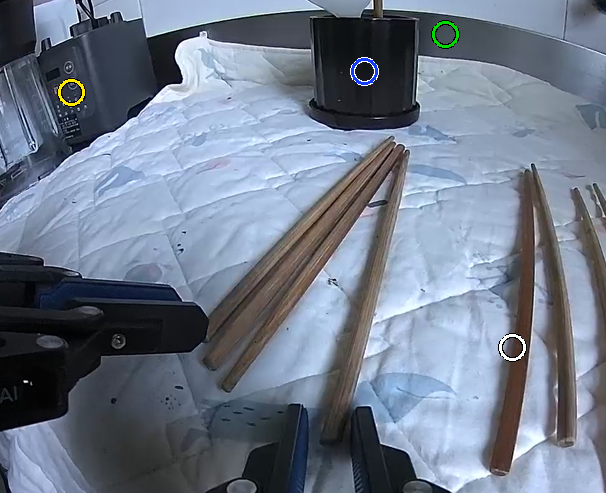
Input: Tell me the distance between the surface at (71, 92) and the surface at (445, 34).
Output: From the surface at (71, 92) to the surface at (445, 34) it is 50.2 cm.
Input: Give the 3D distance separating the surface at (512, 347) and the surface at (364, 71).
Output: Straight-line distance, the surface at (512, 347) to the surface at (364, 71): 27.6 cm.
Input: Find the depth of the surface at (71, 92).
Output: The surface at (71, 92) sits 42.4 cm from the camera.
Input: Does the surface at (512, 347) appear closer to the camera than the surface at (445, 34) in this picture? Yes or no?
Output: Yes
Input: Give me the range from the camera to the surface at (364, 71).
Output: From the lens, the surface at (364, 71) is about 32.0 cm away.
